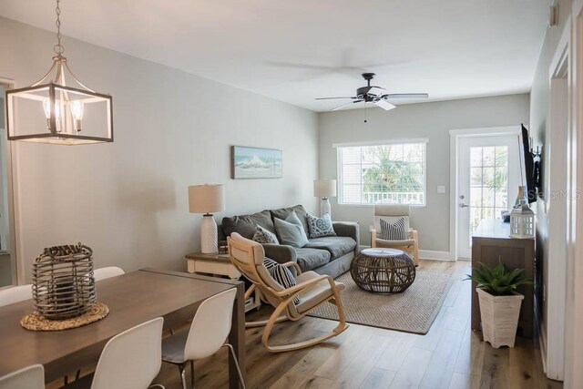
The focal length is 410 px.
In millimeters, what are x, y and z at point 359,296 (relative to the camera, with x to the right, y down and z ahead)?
(765, 1150, 4633)

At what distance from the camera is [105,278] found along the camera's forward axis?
2.72 metres

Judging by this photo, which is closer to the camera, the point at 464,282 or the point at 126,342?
the point at 126,342

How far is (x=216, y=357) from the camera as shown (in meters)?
3.15

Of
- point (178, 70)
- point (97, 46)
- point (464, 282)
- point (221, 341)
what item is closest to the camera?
point (221, 341)

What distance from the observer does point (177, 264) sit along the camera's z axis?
4340mm

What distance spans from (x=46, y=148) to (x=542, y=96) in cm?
418

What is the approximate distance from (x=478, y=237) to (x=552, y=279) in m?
0.85

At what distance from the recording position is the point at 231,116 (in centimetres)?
517

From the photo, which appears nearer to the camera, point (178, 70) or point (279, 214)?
point (178, 70)

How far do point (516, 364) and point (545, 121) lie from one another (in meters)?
1.89

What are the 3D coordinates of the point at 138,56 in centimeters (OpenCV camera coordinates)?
(-144, -130, 387)

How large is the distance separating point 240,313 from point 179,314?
0.51m

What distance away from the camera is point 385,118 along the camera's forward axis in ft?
22.6

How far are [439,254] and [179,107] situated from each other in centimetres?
459

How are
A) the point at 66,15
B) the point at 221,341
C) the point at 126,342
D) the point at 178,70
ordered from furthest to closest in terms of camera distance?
the point at 178,70 → the point at 66,15 → the point at 221,341 → the point at 126,342

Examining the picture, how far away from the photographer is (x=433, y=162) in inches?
259

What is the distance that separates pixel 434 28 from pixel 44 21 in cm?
293

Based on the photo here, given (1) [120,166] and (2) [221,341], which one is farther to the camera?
(1) [120,166]

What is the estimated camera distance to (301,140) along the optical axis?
683 cm

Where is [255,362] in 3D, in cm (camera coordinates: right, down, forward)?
(-27, 126, 308)

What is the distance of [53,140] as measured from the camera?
6.90 ft

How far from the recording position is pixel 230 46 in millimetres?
3596
